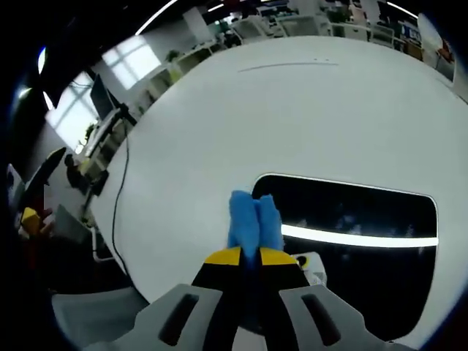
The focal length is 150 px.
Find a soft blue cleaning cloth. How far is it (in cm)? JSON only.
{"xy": [256, 219], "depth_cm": 11.3}
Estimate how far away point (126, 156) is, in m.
0.387
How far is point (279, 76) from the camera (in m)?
0.296
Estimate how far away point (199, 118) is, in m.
0.302
